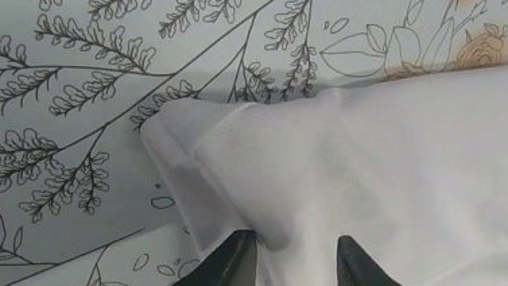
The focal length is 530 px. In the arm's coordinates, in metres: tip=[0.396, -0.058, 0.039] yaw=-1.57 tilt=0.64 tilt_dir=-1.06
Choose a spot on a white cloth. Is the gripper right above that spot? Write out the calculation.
White cloth: at (485, 182)
Spot straight below the gripper: (270, 222)
Error right in the picture: about 0.106 m
Error up in the picture: about -0.025 m (as if seen from straight overhead; perspective puts the point's pixel above the landing spot)
Picture right, in the arm's axes = (cos(yaw), sin(yaw)) = (cos(-1.57), sin(-1.57)) = (0.001, -1.000)
Picture up, in the arm's axes = (-sin(yaw), cos(yaw)) = (1.000, 0.001)
Move = error right * picture right + error up * picture up = 0.106 * (0.001, -1.000) + (-0.025) * (1.000, 0.001) = (-0.025, -0.106) m
Goal = tip + move = (0.396, -0.058) + (-0.025, -0.106) = (0.371, -0.164) m
Distance to move = sqrt((-0.025)^2 + (-0.106)^2) = 0.109 m
Lined up (within 0.02 m)? 0.109 >= 0.02, so no
